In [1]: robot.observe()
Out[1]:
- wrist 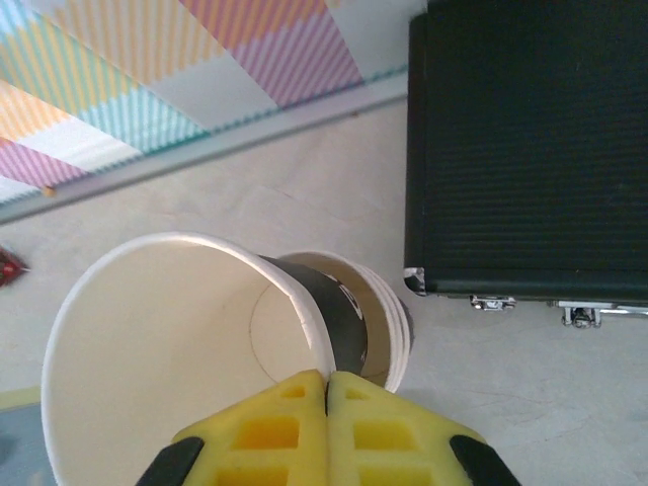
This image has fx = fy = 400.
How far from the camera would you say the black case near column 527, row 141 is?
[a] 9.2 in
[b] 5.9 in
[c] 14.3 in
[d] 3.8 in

[a]

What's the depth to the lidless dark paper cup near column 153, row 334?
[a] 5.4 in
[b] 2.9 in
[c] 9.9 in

[a]

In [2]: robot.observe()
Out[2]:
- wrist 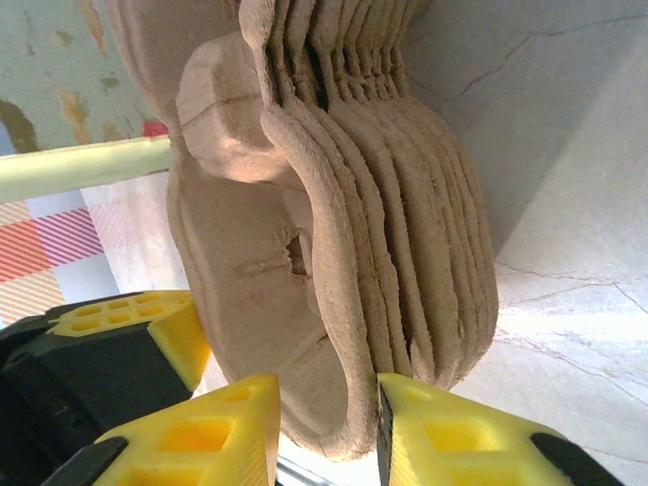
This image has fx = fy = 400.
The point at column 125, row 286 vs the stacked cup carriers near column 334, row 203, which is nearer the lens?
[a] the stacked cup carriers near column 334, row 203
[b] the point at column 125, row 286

[a]

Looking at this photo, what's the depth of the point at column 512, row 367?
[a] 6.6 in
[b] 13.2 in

[a]

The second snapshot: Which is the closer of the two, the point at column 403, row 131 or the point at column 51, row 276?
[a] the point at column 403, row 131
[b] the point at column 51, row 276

[a]

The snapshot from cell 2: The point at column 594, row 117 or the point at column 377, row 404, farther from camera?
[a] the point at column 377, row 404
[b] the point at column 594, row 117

[b]

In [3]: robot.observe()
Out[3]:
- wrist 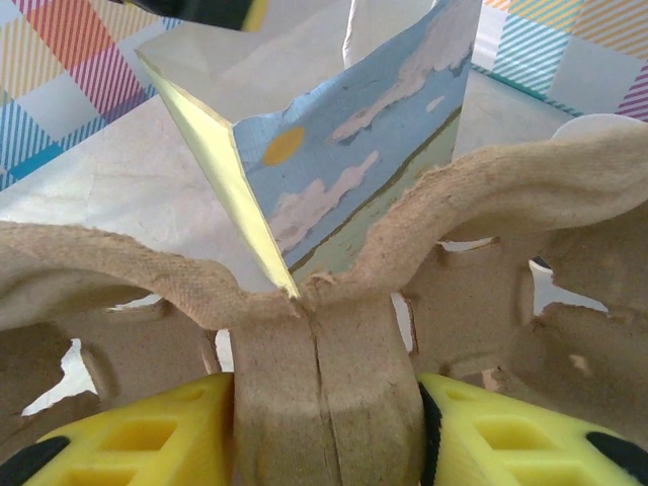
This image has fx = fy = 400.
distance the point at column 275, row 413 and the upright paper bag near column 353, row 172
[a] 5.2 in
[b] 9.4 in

[b]

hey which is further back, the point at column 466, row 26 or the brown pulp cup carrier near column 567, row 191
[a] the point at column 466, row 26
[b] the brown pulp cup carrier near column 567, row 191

[a]

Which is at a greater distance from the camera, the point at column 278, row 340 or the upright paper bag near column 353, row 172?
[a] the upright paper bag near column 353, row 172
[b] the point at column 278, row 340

[a]

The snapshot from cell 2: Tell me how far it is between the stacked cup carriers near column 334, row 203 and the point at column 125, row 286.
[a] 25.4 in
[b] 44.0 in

[a]

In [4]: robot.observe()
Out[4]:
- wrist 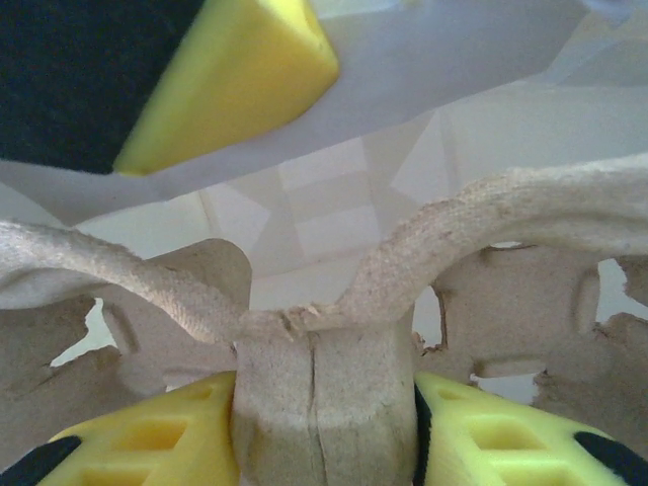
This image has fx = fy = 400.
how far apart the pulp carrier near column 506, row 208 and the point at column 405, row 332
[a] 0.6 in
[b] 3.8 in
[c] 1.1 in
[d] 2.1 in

[c]

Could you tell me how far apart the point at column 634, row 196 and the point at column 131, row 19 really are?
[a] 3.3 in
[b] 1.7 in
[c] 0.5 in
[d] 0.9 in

[a]

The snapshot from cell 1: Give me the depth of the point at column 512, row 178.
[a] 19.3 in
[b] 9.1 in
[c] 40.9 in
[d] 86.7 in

[b]

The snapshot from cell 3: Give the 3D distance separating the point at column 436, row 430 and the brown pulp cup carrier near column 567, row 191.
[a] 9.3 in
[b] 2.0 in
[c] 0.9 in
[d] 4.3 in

[b]

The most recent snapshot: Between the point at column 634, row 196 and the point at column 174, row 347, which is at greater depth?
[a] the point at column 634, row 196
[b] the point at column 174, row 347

[b]

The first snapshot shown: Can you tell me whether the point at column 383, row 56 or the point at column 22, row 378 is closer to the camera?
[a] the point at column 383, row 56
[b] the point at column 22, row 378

[a]

